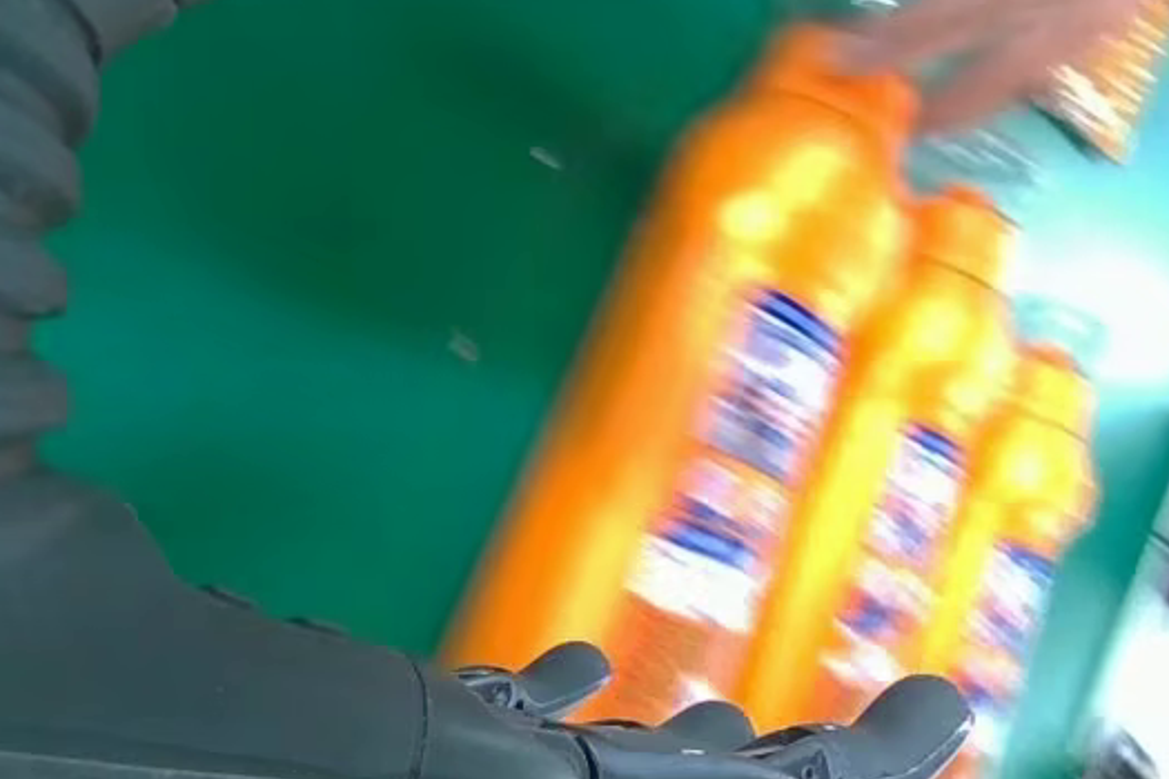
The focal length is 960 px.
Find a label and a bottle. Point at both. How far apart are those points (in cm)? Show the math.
Label: pixel (887, 606), depth: about 36.2 cm
Bottle: pixel (1029, 488), depth: about 44.5 cm
Difference across the image: about 9.2 cm
Depth difference = 44.5 - 36.2 = 8.3 cm
Straight-line distance = sqrt(difference across the image^2 + depth difference^2) = sqrt(9.2^2 + 8.3^2) = 12.4 cm
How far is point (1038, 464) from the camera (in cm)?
44.7
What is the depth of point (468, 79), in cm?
26.4
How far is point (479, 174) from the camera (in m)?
0.275
